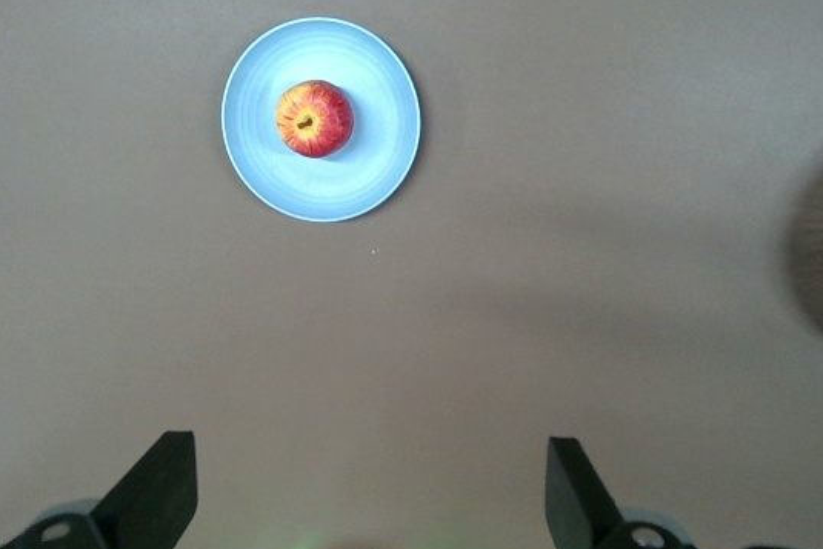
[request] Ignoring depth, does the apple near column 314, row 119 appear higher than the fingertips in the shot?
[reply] Yes.
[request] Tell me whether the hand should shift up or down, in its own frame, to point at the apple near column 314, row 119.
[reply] Move up.
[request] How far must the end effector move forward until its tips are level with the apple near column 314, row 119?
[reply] 0.407 m ahead.
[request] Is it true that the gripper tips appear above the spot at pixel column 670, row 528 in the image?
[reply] Yes.
